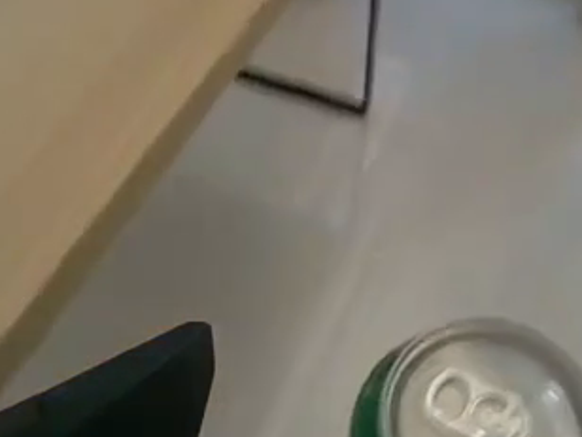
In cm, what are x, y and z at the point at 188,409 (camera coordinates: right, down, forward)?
(-1.6, 3.0, 9.8)

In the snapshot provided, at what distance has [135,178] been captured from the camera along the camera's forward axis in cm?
16.3

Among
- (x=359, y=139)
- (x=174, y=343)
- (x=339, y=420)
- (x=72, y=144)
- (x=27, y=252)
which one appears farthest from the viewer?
(x=359, y=139)

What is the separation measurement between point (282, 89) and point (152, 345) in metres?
0.31

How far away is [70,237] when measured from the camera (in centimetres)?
15.1

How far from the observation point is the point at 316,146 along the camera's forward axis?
36.0 cm

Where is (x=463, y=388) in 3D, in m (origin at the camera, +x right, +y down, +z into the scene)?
(0.043, 0.042, 0.146)

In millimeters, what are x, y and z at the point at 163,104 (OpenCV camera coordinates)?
(-35, -31, 177)

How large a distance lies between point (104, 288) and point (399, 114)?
0.20m

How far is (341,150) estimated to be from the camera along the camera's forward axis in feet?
1.17

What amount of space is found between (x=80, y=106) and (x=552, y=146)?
0.28 meters

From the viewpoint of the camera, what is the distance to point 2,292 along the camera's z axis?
0.14 meters

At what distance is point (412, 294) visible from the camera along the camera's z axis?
301 millimetres

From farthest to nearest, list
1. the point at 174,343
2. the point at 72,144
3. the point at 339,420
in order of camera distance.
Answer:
the point at 339,420
the point at 72,144
the point at 174,343

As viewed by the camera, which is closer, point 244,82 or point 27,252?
point 27,252

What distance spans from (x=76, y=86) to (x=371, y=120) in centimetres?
21.9

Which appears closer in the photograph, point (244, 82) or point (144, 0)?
point (144, 0)

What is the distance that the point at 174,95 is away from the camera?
0.18m

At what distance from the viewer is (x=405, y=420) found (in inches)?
5.58

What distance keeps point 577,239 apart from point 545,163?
0.05m

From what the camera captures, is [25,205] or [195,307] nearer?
[25,205]

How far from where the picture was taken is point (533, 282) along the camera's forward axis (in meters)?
0.30

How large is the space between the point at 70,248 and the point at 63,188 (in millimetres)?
20
